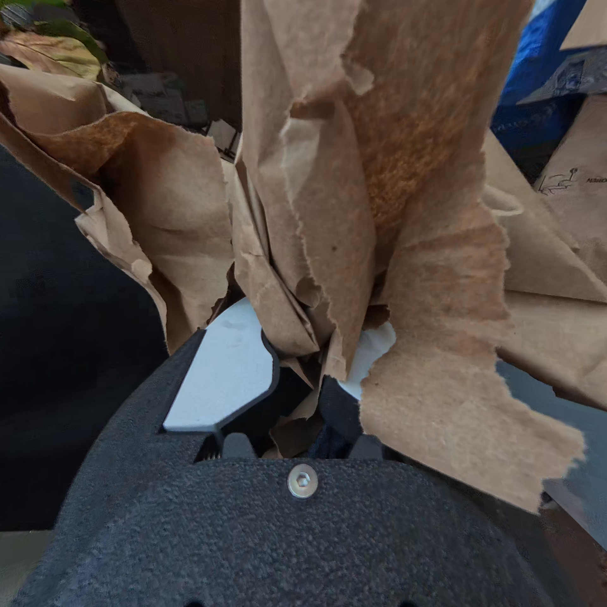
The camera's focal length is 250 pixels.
**Give the depth of point <246, 352> relative to the camera. Use mm.**
That's 84 millimetres.

**Quick one: how much further out is point <266, 415> than point <477, 543>, in mm?**
About 34 millimetres further away.

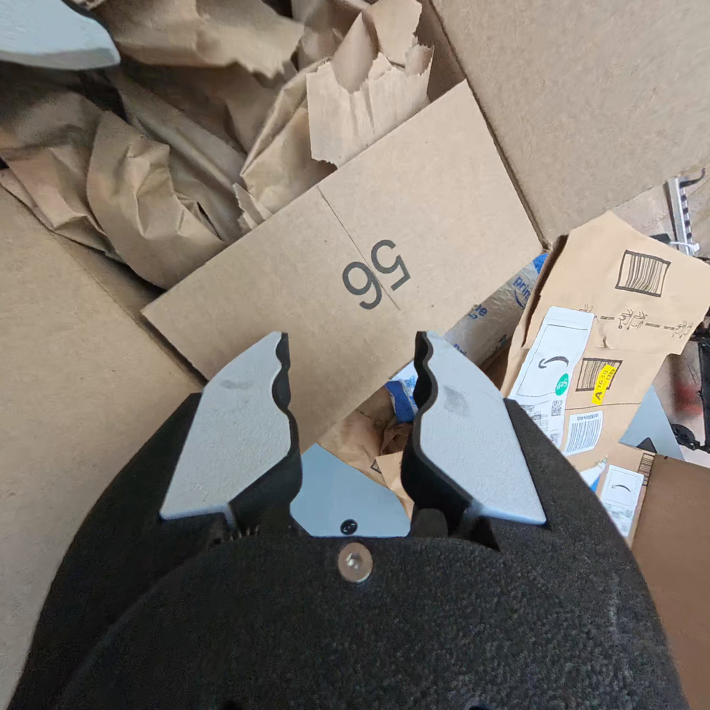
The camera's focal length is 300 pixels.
**Give the depth of point <553, 401> relative to the camera. Use mm.**
That's 311 millimetres.

**Quick one: how much further out is point <17, 44> than point <501, 591>, in mm?**
About 32 millimetres further away.

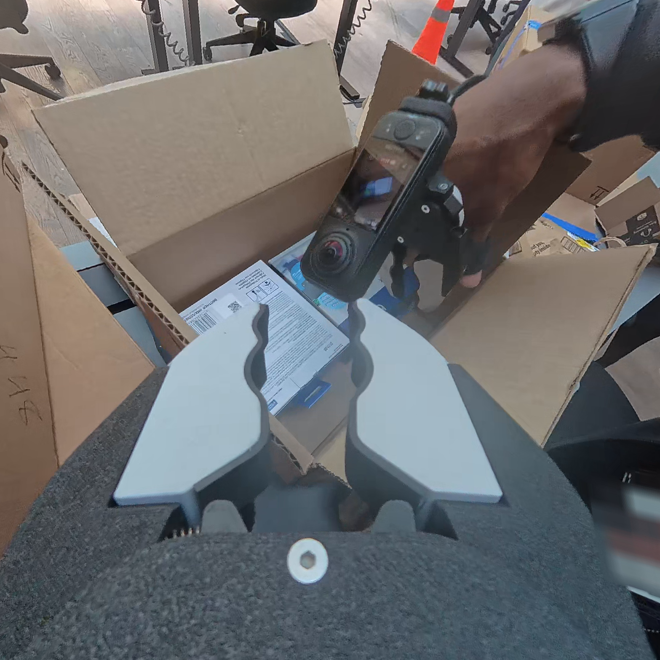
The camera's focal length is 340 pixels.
**Give the depth of point <330, 393> relative to the camera. Use mm.**
That's 373 millimetres.

**Quick one: how much further out is point <224, 21> than point <507, 559>, in mm?**
About 2424 millimetres further away.

